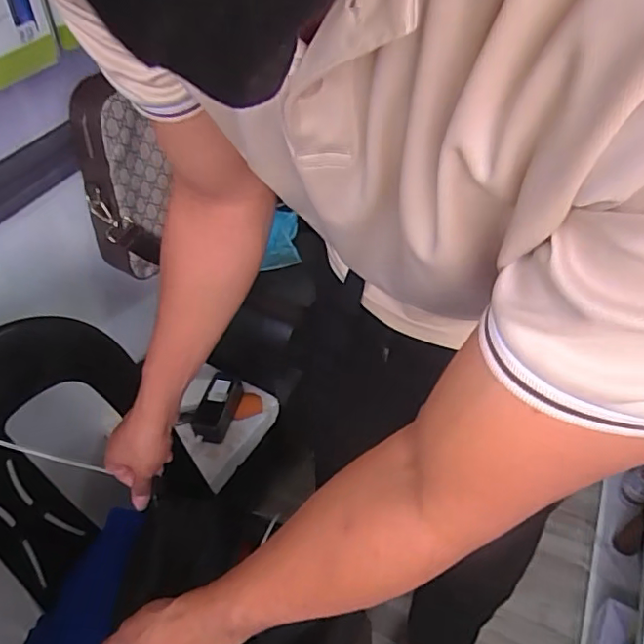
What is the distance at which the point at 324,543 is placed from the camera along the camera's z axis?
33.0cm

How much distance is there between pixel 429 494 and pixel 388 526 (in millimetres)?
32

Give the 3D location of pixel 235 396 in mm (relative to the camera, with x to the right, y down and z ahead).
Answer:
(-166, 142, 1000)

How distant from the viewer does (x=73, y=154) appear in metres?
0.706

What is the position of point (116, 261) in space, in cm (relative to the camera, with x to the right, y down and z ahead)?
(-30.9, -8.9, 78.6)

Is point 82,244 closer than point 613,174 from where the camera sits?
No

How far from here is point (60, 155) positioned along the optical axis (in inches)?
27.26

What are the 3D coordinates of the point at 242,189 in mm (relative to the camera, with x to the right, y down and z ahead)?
(-68, -107, 450)

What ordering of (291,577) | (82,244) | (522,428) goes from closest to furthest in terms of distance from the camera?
(522,428) < (291,577) < (82,244)

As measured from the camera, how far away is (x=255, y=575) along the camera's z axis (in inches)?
14.69

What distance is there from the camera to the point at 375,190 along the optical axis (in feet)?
0.919

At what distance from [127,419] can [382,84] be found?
46.3cm

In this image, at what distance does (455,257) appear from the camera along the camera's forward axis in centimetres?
25.8

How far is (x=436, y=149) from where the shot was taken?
21.6 cm

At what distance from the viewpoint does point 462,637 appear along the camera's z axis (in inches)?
37.86

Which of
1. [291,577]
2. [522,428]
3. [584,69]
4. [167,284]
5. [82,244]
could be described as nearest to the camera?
[584,69]

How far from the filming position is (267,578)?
362mm

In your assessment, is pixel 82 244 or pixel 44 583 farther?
pixel 82 244

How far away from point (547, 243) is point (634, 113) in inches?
2.53

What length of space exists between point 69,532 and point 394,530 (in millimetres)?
543

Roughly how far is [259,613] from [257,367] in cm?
71.5

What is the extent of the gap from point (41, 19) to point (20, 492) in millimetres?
502

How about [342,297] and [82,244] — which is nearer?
[342,297]
